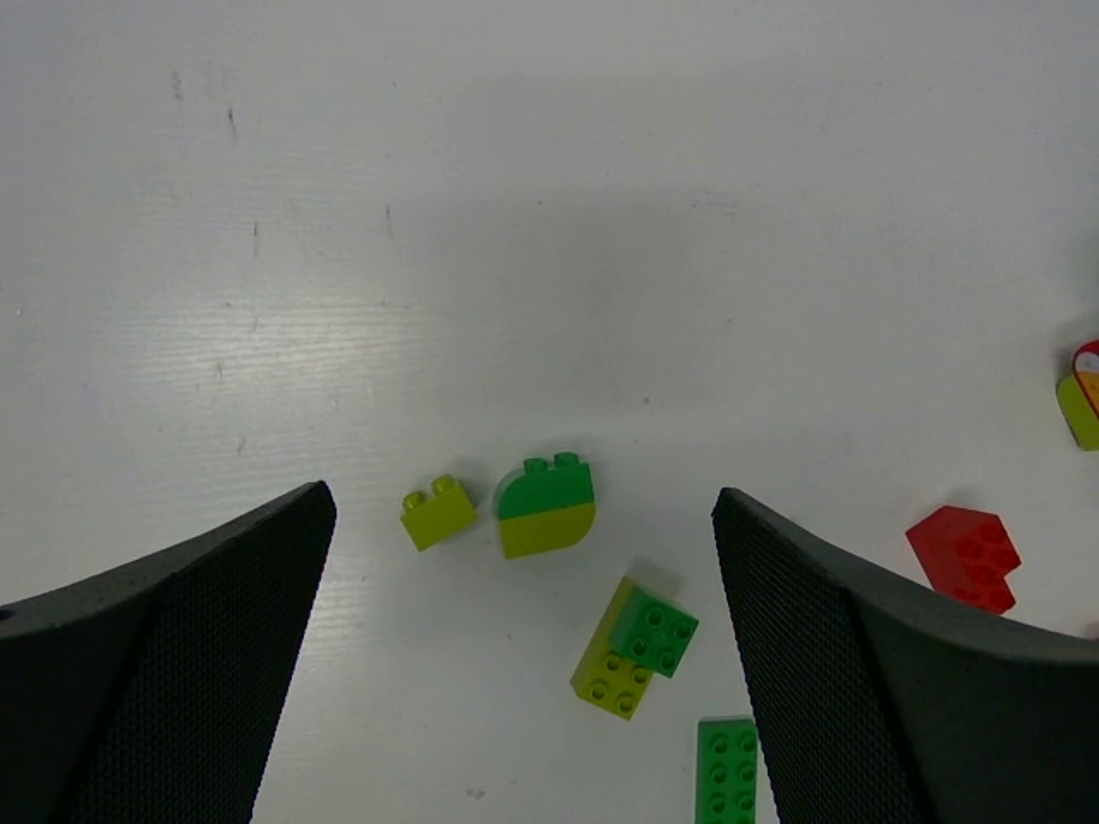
If the camera photo were rotated 360 degrees, which side of the yellow-green lego at (433, 519) would the dark green lego at (655, 630) appear on: right or left? Answer: Right.
If this photo were flipped top-to-bottom, which side of the red lego at (964, 548) would the dark green lego at (655, 630) be on: right or left? Answer: Left.
From the camera's view, which of left or right makes the statement 'the red lego at (964, 548) lies to the ___ of the yellow-green lego at (433, 519)' untrue? Answer: Left.
